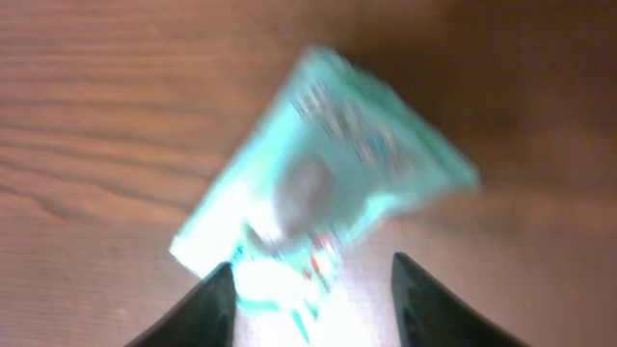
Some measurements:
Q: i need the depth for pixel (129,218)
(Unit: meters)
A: 0.17
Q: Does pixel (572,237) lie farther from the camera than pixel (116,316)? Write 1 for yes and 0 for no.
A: 0
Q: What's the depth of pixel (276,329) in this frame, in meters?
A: 0.16
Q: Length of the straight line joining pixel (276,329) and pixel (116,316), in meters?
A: 0.09
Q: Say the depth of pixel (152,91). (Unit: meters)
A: 0.16
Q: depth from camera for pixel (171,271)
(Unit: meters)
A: 0.17
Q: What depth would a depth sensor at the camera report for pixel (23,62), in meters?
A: 0.17
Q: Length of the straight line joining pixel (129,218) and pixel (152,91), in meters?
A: 0.07
